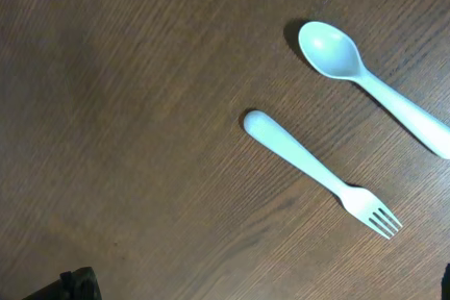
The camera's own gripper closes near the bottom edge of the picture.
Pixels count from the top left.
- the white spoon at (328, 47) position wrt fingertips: right by 5.0 centimetres / up by 4.4 centimetres / forward by 19.9 centimetres
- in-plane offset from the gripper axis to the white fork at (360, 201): right by 8.5 centimetres / down by 8.1 centimetres
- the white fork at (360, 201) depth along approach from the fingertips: 18.0 centimetres
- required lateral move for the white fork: right
